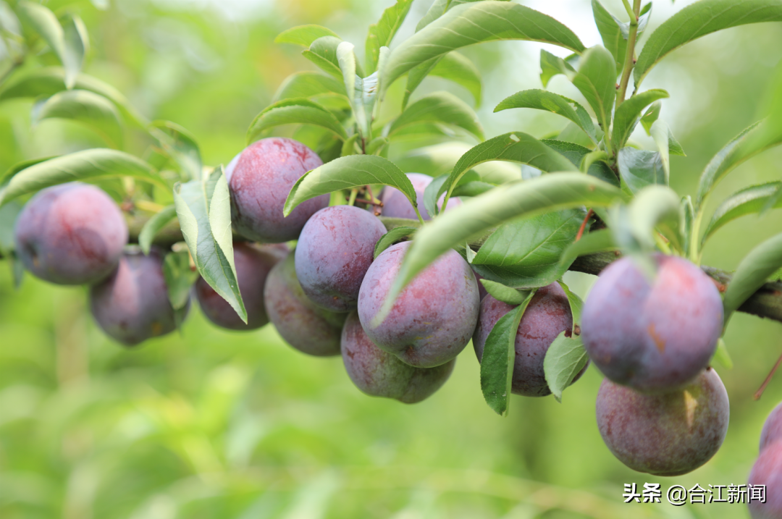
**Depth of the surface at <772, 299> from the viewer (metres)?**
0.24

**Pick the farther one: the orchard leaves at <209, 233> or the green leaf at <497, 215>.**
orchard leaves

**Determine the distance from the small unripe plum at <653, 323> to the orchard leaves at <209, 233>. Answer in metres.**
0.19

